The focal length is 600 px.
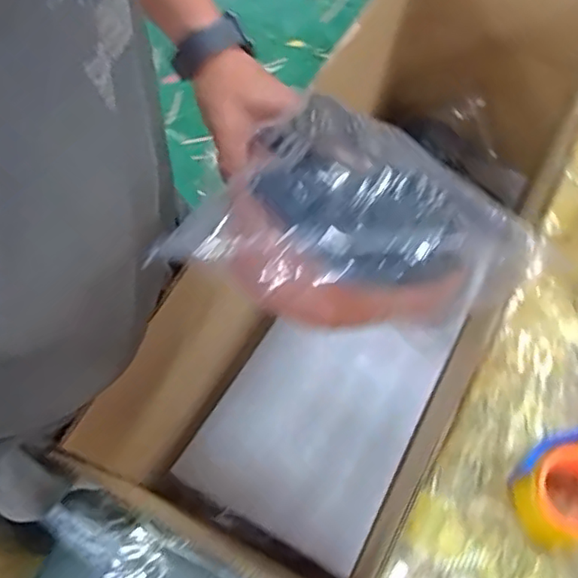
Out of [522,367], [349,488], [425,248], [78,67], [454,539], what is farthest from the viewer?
[349,488]

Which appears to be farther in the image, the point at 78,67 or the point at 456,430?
the point at 456,430

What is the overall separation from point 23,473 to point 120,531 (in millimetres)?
216

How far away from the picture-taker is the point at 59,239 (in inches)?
13.07

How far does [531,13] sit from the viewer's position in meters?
0.853

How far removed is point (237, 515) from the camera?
803 mm

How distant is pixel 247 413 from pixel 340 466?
5.92 inches

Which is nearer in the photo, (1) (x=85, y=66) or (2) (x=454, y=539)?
(1) (x=85, y=66)

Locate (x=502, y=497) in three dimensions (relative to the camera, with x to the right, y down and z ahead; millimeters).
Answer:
(223, 218, 616)

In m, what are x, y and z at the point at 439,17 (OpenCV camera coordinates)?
(0.247, -0.446, 0.959)

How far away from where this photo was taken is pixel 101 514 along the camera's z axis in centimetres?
71.0

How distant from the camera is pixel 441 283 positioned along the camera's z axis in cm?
40.1

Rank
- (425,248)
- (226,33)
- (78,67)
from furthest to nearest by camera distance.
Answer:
1. (226,33)
2. (425,248)
3. (78,67)

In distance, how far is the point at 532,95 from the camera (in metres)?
0.933

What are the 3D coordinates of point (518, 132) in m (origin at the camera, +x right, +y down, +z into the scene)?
(0.387, -0.265, 0.978)

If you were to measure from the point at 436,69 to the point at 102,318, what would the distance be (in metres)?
0.823

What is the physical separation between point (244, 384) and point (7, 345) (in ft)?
1.773

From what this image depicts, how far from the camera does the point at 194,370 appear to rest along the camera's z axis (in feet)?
2.465

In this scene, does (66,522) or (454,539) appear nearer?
(454,539)

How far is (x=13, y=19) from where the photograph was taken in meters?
0.239

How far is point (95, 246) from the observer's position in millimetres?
364

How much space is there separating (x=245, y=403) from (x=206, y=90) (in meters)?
0.491

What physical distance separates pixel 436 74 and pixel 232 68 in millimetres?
642
